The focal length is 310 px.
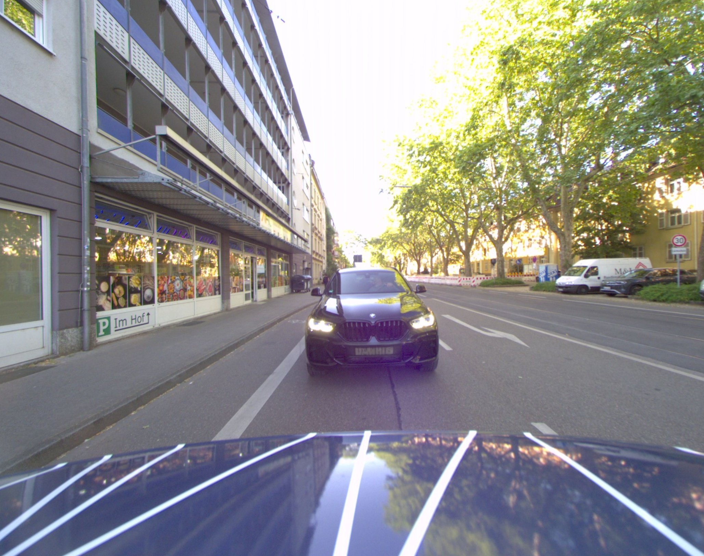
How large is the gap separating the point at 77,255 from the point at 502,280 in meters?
34.5

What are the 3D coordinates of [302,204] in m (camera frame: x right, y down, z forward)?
(-4.65, -7.17, 30.79)

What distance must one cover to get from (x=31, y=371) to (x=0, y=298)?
3.90ft

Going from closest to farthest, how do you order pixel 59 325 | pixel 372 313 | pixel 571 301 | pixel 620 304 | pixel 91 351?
pixel 372 313 → pixel 59 325 → pixel 91 351 → pixel 620 304 → pixel 571 301

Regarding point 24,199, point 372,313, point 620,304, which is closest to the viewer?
point 372,313

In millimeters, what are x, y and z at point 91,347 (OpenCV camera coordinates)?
(-4898, 1315, 6190)

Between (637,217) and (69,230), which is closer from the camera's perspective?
(69,230)

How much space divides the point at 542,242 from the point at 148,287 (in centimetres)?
4968

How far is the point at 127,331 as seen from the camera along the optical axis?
286 inches

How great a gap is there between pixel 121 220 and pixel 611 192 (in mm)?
36705

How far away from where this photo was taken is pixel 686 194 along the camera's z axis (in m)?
24.6

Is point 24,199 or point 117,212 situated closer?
point 24,199

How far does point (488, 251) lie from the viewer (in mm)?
62544

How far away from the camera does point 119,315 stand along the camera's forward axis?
700cm

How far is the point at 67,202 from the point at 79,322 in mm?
2092

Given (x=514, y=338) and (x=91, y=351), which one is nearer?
(x=91, y=351)

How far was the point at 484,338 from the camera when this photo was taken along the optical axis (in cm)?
746

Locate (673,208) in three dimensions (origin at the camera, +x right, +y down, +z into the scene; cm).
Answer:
(2826, -608, 2562)

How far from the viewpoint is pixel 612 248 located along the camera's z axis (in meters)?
28.0

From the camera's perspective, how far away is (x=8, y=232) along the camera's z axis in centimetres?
493

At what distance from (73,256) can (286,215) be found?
19617 millimetres

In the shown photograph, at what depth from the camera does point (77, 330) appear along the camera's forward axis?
5.82 metres

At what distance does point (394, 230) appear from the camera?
72.6 m
